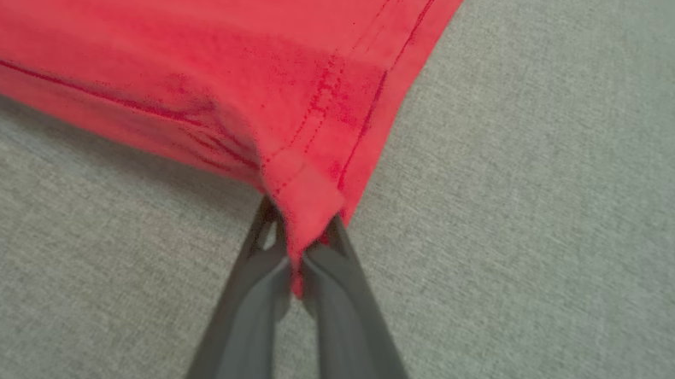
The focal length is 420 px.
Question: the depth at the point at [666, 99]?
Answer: About 0.225 meters.

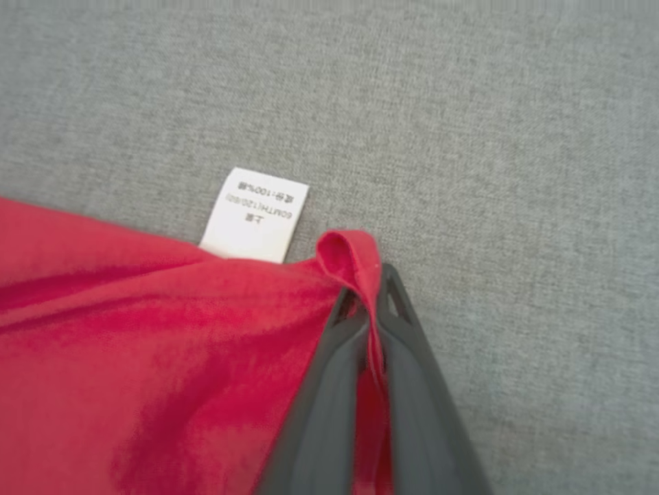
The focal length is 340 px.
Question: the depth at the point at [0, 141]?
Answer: About 0.123 meters.

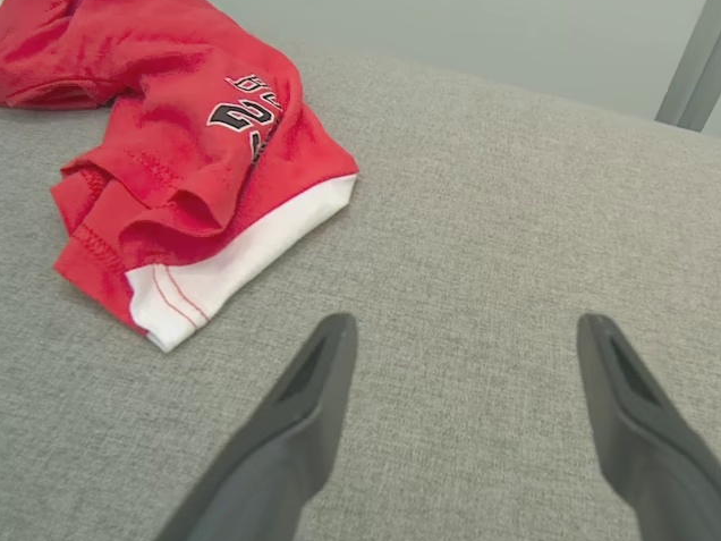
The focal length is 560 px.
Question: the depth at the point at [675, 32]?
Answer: About 0.618 meters.

